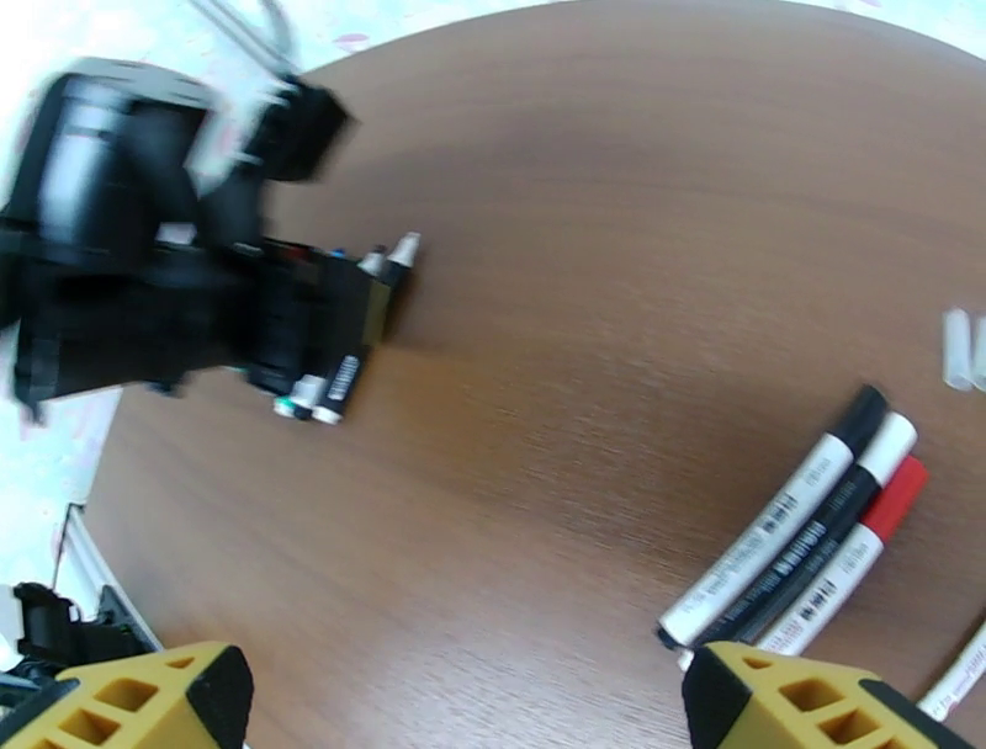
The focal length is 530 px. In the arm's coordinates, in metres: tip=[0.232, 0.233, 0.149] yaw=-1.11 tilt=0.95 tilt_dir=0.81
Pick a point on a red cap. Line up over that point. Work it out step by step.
Red cap: at (899, 495)
Going straight down, the gripper lands at: (625, 637)
Error right in the picture ≈ 0.130 m
Error up in the picture ≈ 0.039 m
Picture right, in the arm's axes = (cos(yaw), sin(yaw)) = (cos(-1.11), sin(-1.11)) = (0.445, -0.896)
Picture up, in the arm's axes = (-sin(yaw), cos(yaw)) = (0.896, 0.445)
Move = error right * picture right + error up * picture up = 0.130 * (0.445, -0.896) + 0.039 * (0.896, 0.445) = (0.093, -0.099) m
Goal = tip + move = (0.232, 0.233) + (0.093, -0.099) = (0.325, 0.134) m
Length of the move = sqrt(0.093^2 + (-0.099)^2) = 0.136 m
Already lined up (within 0.02 m)? 0.136 >= 0.02, so no
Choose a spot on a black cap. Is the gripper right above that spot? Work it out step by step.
Black cap: at (860, 419)
Going straight down, the gripper lands at: (625, 637)
Error right in the picture ≈ 0.118 m
Error up in the picture ≈ 0.075 m
Picture right, in the arm's axes = (cos(yaw), sin(yaw)) = (cos(-1.11), sin(-1.11)) = (0.445, -0.896)
Picture up, in the arm's axes = (-sin(yaw), cos(yaw)) = (0.896, 0.445)
Move = error right * picture right + error up * picture up = 0.118 * (0.445, -0.896) + 0.075 * (0.896, 0.445) = (0.120, -0.072) m
Goal = tip + move = (0.232, 0.233) + (0.120, -0.072) = (0.352, 0.161) m
Length of the move = sqrt(0.120^2 + (-0.072)^2) = 0.140 m
Lined up (within 0.02 m)? 0.140 >= 0.02, so no
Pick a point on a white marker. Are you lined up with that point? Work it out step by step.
White marker: at (839, 446)
Going straight down, the gripper lands at: (625, 637)
Error right in the picture ≈ 0.104 m
Error up in the picture ≈ 0.066 m
Picture right, in the arm's axes = (cos(yaw), sin(yaw)) = (cos(-1.11), sin(-1.11)) = (0.445, -0.896)
Picture up, in the arm's axes = (-sin(yaw), cos(yaw)) = (0.896, 0.445)
Move = error right * picture right + error up * picture up = 0.104 * (0.445, -0.896) + 0.066 * (0.896, 0.445) = (0.105, -0.064) m
Goal = tip + move = (0.232, 0.233) + (0.105, -0.064) = (0.337, 0.169) m
Length of the move = sqrt(0.105^2 + (-0.064)^2) = 0.123 m
Lined up (within 0.02 m)? 0.123 >= 0.02, so no
